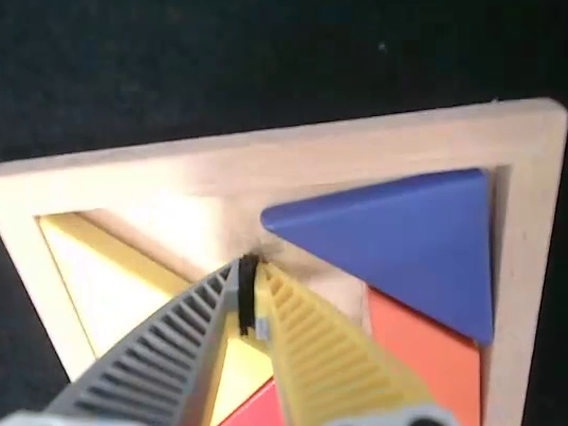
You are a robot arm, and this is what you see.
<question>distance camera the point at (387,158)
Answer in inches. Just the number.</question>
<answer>4.6</answer>
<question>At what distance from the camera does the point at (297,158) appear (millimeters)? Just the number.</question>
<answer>118</answer>
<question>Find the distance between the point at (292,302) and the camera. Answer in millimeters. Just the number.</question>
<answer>113</answer>
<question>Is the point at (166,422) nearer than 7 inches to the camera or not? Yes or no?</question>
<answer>yes</answer>
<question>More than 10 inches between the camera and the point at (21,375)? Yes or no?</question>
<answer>no</answer>
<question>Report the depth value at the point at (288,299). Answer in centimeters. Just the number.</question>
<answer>11.4</answer>
